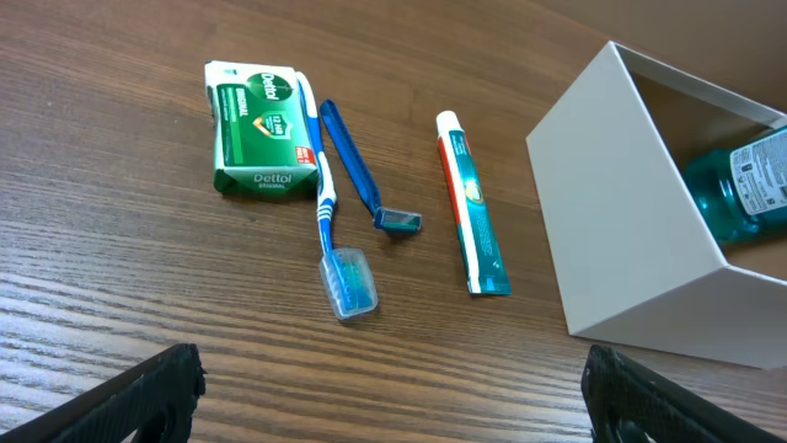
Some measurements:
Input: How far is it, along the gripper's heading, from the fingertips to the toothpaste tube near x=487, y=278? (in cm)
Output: Roughly 14 cm.
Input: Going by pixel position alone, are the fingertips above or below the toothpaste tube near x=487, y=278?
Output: In the frame, the fingertips are below the toothpaste tube near x=487, y=278.
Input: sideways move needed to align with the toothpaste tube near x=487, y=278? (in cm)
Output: About 6 cm to the right, I think.
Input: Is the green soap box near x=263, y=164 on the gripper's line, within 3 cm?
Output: No.
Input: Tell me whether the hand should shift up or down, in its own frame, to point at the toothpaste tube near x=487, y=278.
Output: Shift down.
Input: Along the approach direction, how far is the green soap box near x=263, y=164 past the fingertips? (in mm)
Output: 135 mm or so.
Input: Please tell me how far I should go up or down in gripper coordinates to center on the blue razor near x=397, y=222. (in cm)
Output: It's 4 cm down.
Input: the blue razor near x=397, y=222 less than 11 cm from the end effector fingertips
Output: No.
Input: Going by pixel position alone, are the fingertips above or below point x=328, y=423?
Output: In the image, the fingertips are above point x=328, y=423.
